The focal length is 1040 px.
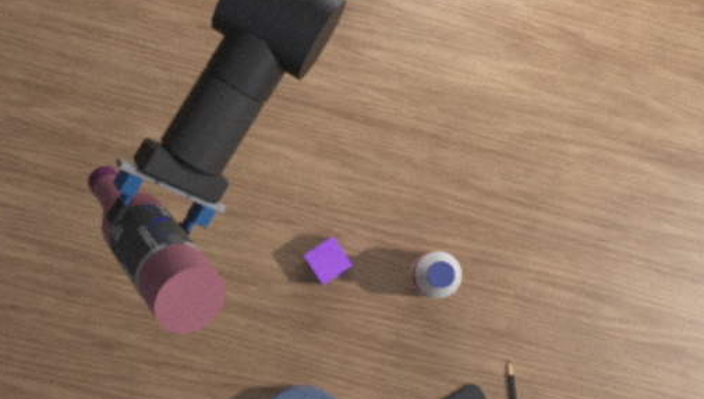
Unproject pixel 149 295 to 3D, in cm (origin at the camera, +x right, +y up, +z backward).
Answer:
(-15.9, -7.5, -82.8)

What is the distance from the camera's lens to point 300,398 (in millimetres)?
1190

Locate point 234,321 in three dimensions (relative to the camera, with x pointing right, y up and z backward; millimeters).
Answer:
(-138, -144, -1242)

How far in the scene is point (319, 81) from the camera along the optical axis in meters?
1.267

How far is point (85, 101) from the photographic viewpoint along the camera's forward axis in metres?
1.259

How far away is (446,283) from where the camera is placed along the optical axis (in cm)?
114.4

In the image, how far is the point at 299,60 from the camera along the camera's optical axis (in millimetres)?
864

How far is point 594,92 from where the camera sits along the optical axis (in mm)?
1274

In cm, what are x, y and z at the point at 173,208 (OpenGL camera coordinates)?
(-21.3, -1.1, -125.1)

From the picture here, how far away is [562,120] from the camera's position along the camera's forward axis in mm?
1270

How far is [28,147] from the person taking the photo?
4.111ft

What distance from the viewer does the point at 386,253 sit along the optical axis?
1.253 m
